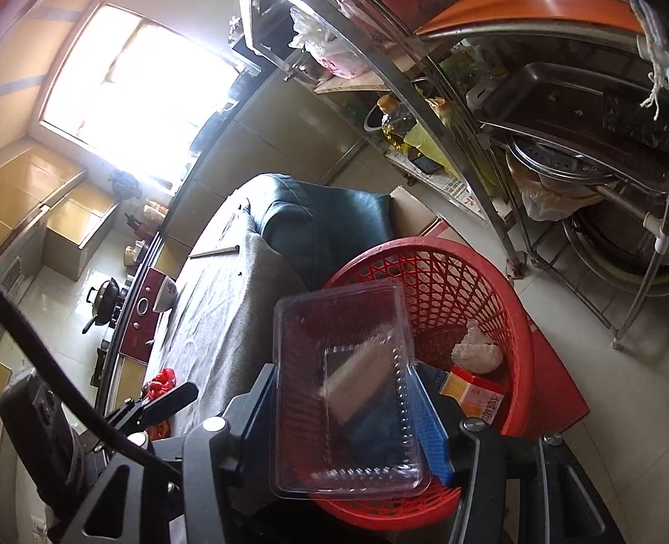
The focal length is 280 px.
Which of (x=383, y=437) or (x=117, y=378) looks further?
(x=117, y=378)

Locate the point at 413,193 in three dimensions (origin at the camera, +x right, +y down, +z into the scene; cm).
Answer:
(32.4, -32.7, 110.3)

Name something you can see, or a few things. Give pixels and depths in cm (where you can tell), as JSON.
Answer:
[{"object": "basket", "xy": [510, 302], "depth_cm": 15.0}, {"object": "clear plastic tray", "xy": [336, 330]}]

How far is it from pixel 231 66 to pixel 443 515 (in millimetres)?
2450

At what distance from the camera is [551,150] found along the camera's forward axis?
252 mm

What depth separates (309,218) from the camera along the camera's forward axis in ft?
1.228

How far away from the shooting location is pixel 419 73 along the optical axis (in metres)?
0.328

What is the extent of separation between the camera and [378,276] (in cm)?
28.3

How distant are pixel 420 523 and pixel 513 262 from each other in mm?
664

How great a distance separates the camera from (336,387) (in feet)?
0.399

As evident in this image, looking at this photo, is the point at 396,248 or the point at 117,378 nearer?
the point at 396,248

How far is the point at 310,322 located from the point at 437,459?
0.273 ft

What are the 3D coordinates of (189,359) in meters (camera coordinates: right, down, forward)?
(-0.242, 0.141, 0.407)

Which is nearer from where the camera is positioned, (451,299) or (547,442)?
(547,442)

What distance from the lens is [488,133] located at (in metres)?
0.348

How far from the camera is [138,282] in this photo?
47.83 inches

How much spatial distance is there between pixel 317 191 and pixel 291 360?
0.411m

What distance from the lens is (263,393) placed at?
9.4 cm
